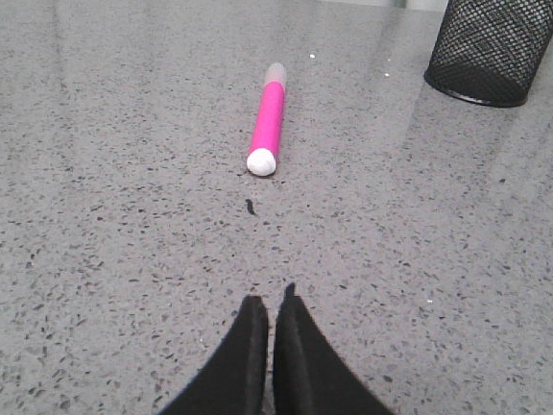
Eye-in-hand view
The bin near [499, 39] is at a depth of 332 millimeters.
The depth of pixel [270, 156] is 240 millimeters.
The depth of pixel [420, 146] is 293 millimeters.
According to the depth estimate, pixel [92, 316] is 163 millimeters from the camera.
